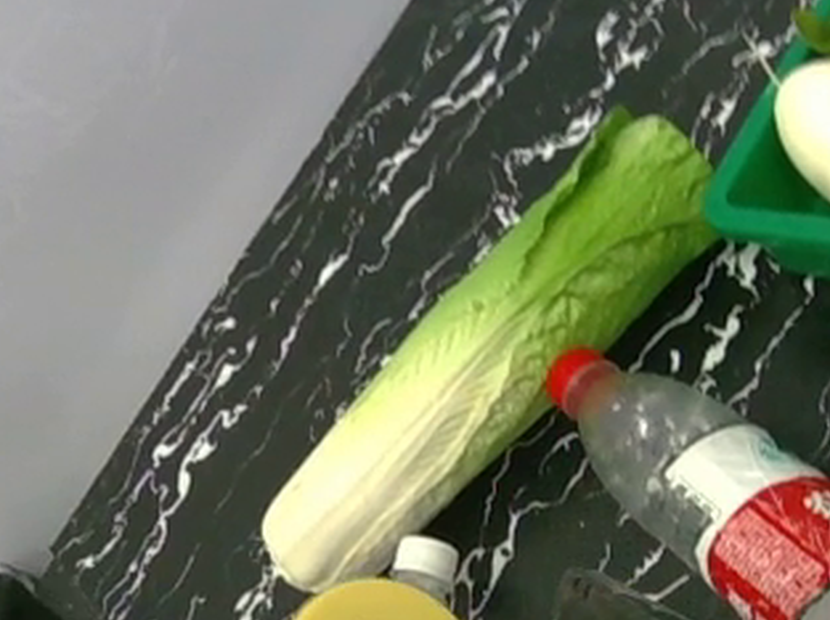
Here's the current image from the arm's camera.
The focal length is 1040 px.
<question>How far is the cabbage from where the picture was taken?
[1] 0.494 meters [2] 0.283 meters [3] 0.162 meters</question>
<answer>[1]</answer>
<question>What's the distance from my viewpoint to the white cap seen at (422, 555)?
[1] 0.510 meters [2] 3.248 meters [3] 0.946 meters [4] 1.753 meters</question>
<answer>[1]</answer>
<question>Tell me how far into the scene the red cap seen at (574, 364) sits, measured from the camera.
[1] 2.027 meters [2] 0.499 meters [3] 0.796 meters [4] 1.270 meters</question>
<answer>[2]</answer>
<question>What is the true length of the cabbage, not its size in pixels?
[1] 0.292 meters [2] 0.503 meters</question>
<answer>[1]</answer>
